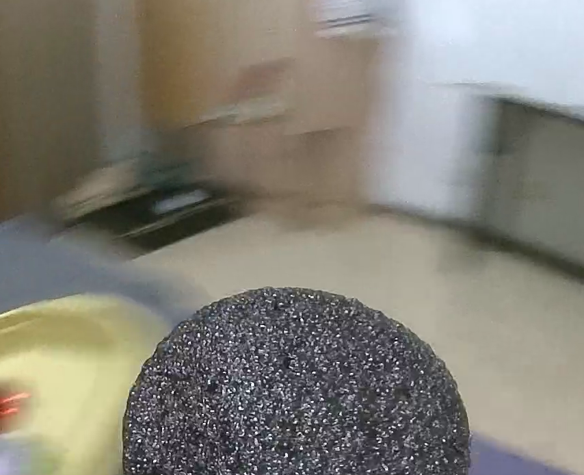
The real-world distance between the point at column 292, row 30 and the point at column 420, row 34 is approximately 627 mm.
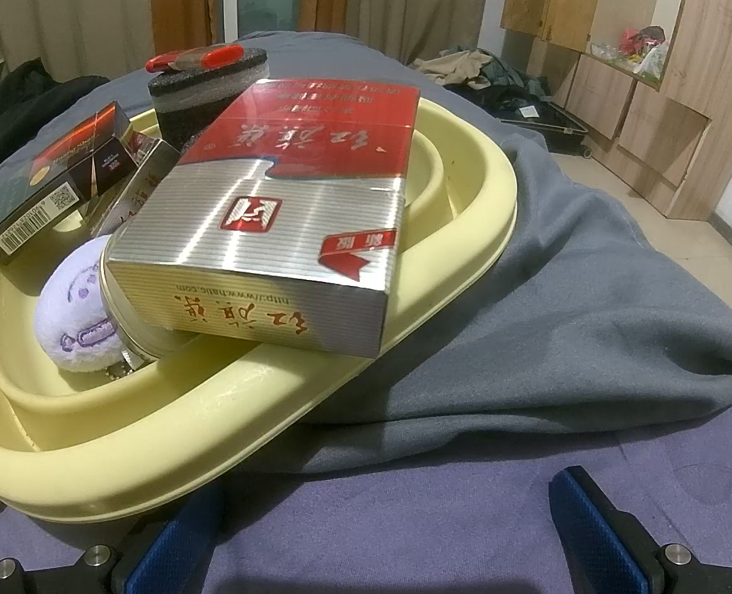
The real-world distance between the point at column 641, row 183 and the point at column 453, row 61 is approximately 1001 mm.
